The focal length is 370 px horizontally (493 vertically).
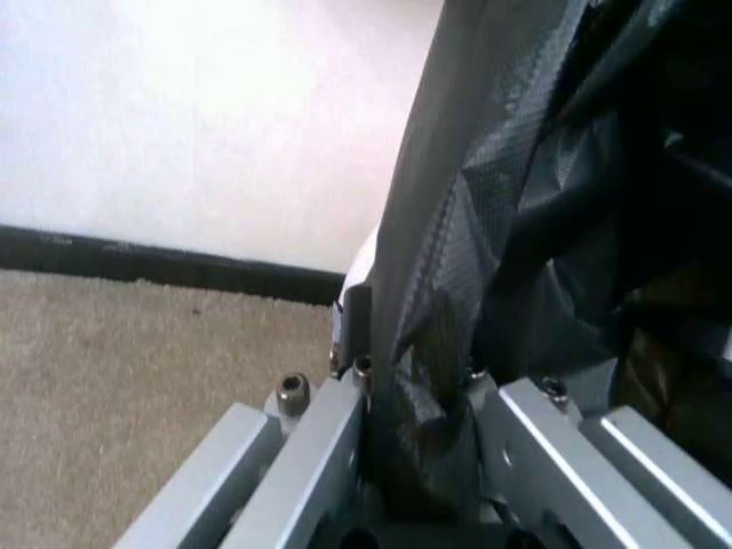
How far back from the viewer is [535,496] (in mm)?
73

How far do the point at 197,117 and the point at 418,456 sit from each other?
0.37m

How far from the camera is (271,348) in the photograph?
1.674 ft

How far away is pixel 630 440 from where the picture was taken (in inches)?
2.84

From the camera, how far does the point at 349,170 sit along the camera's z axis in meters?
0.44

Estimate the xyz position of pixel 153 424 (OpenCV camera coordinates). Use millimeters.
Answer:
(-238, 125, 418)

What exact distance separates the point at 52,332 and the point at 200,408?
184 millimetres

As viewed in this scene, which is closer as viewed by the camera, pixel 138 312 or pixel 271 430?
pixel 271 430

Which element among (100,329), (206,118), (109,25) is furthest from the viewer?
(100,329)

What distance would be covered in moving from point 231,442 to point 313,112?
1.157 feet

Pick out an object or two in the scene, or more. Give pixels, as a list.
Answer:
- film [357,271]

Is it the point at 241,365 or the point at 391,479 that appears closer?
the point at 391,479

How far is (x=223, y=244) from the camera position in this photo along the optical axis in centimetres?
48.5

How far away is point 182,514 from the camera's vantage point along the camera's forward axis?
0.06 m

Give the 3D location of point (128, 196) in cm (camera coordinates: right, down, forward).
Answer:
(-26.7, -6.9, 41.8)

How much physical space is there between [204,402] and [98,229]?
201 millimetres

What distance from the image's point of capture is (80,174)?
0.39 meters

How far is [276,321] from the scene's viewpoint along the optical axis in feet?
1.74
